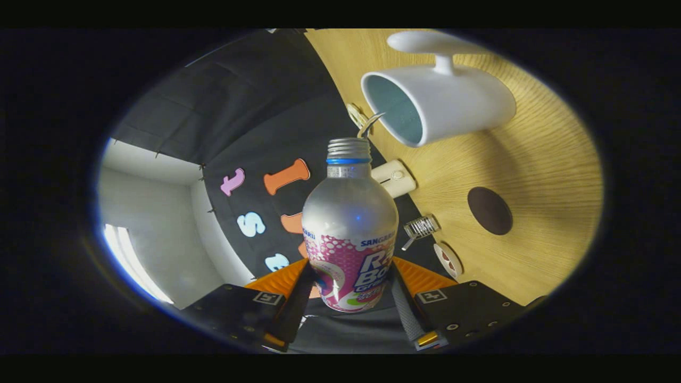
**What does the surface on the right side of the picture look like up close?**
It is a light tan surface with a wood-grain pattern.

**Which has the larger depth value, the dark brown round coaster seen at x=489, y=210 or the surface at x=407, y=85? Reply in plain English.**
Probably the dark brown round coaster seen at x=489, y=210.

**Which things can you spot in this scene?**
Bottle, mug, dark round disc, colorful letters, gripper fingers

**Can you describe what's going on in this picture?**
A fisheye view shows a gripper around a silver and pink metal bottle, with a white mug on a wooden surface and colorful letters on a dark background.

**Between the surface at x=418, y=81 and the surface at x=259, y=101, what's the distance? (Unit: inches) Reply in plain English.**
Best guess: 33.2 inches.

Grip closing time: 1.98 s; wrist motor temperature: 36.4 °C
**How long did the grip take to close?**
The grip took 1.98 s to close.

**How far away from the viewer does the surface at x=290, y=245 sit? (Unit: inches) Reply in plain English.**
Close to 34.4 inches.

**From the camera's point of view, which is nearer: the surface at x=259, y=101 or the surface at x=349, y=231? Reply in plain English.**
The surface at x=349, y=231, I think.

